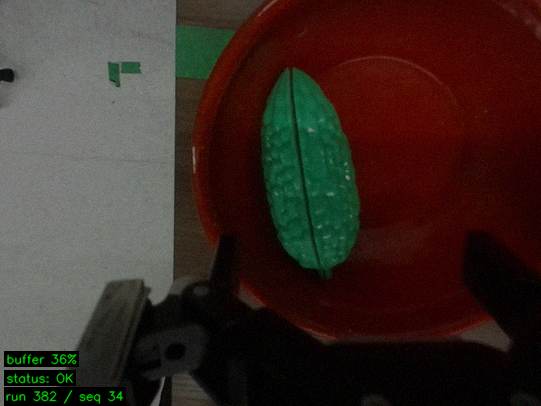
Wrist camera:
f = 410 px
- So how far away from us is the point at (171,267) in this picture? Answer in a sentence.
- The camera is separated from the point at (171,267) by 989 millimetres.
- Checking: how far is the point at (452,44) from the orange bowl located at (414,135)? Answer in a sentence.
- The segment joining the point at (452,44) and the orange bowl located at (414,135) has a length of 45 millimetres.
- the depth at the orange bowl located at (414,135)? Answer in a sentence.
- In camera coordinates, the orange bowl located at (414,135) has a depth of 202 millimetres.
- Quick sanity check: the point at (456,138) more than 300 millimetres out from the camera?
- Nope
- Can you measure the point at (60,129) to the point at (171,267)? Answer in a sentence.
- The point at (60,129) and the point at (171,267) are 385 millimetres apart.
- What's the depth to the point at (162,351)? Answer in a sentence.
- From the viewpoint of this photo, the point at (162,351) is 111 millimetres away.
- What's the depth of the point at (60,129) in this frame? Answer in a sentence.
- The camera depth at the point at (60,129) is 874 millimetres.
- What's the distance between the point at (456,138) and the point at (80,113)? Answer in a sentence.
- The distance from the point at (456,138) to the point at (80,113) is 831 millimetres.
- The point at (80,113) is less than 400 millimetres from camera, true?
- Nope
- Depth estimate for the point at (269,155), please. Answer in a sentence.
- From where the picture was taken, the point at (269,155) is about 181 millimetres away.
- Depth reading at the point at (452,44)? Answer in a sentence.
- The point at (452,44) lies at roughly 172 millimetres from the camera.
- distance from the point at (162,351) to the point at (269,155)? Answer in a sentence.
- The vector from the point at (162,351) to the point at (269,155) has a length of 97 millimetres.
